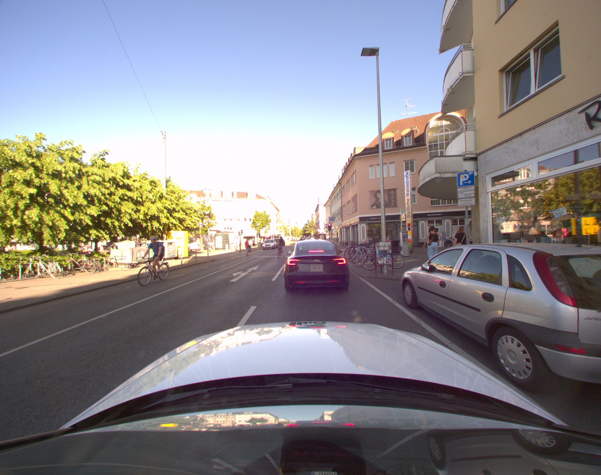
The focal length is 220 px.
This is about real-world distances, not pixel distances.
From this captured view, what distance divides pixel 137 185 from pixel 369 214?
73.8ft

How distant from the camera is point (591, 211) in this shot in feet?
18.5

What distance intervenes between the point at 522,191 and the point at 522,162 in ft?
6.34

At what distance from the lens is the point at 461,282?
310cm

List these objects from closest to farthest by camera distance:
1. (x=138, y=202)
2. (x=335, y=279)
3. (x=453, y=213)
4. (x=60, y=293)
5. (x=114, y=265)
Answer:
(x=335, y=279) < (x=60, y=293) < (x=114, y=265) < (x=138, y=202) < (x=453, y=213)

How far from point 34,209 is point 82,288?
16.9 feet

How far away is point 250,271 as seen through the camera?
10.4 metres

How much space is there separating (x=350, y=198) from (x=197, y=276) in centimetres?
2612

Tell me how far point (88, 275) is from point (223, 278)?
24.4ft

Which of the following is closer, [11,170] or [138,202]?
[11,170]

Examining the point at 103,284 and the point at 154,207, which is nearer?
the point at 103,284

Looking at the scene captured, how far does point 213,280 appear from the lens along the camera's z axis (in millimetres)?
8625

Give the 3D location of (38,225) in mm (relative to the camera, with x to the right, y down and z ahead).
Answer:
(-12063, -486, 10184)

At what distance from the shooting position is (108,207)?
13.8 meters

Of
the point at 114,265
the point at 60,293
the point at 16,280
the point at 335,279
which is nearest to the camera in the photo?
the point at 335,279

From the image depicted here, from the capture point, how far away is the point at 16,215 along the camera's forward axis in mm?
9587

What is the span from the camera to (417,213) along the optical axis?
82.0ft

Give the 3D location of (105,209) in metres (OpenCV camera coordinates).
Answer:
(-11.53, -1.53, 13.00)

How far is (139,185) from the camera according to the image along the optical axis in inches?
635

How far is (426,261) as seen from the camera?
4.22 meters

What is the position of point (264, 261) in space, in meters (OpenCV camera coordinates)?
(-2.64, 1.68, 14.96)

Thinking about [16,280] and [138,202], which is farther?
[138,202]

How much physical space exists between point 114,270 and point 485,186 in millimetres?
18377
